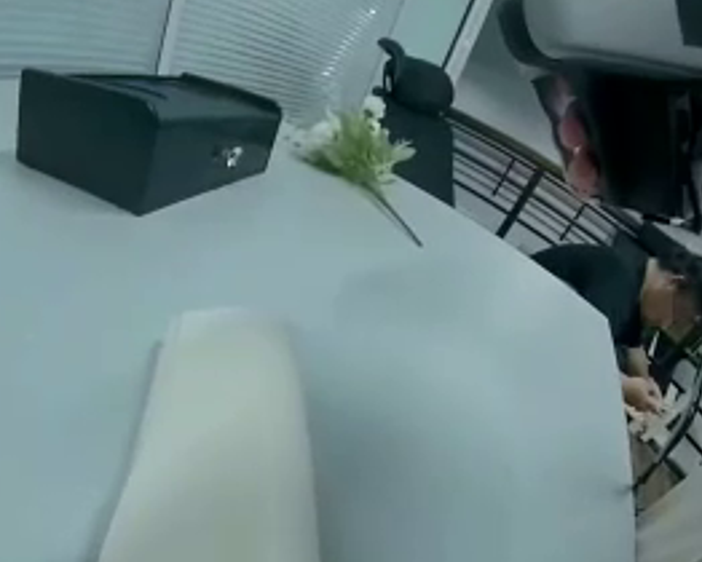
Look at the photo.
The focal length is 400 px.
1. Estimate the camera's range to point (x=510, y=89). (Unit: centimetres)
Around 306.2 centimetres.
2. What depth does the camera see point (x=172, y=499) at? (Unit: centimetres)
Around 8.9 centimetres.
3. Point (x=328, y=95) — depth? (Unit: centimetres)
Around 166.5 centimetres.
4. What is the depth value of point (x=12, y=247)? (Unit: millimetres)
Around 190 millimetres.
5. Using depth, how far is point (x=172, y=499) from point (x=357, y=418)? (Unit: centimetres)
Around 12.5 centimetres.
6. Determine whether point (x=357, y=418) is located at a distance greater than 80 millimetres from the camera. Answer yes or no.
Yes.
